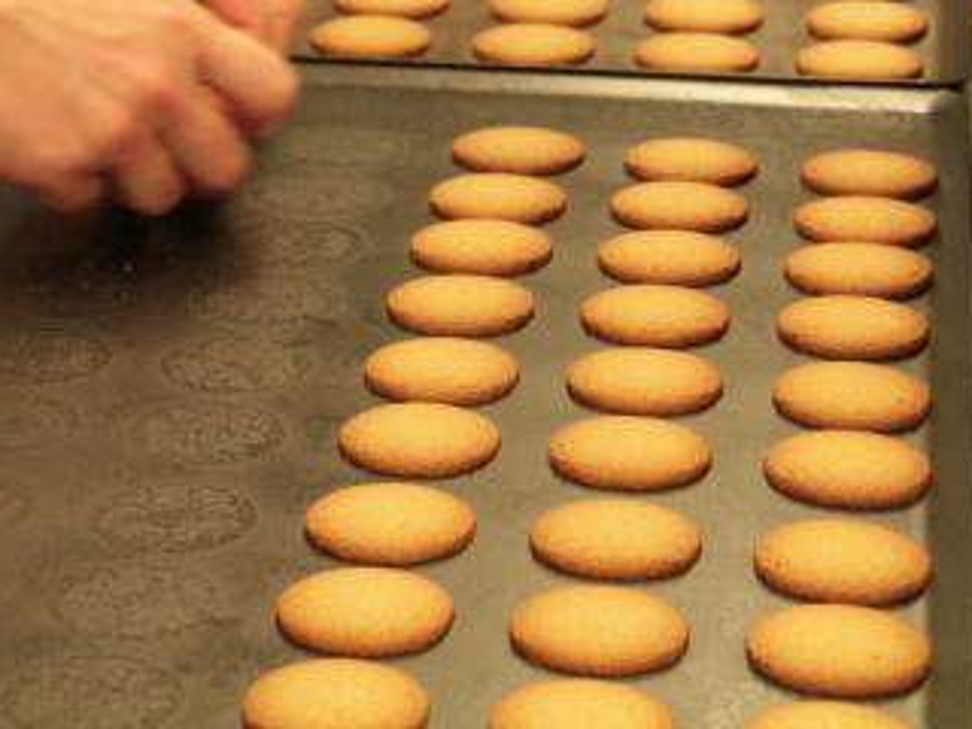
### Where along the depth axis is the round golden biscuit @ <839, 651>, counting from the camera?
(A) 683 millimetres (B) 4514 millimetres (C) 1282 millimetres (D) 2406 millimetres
(C)

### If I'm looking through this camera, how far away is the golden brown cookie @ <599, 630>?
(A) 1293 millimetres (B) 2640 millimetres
(A)

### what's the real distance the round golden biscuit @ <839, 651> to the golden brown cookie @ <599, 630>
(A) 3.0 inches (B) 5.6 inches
(A)

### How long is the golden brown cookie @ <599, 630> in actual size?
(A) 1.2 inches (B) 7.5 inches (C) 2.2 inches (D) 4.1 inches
(C)

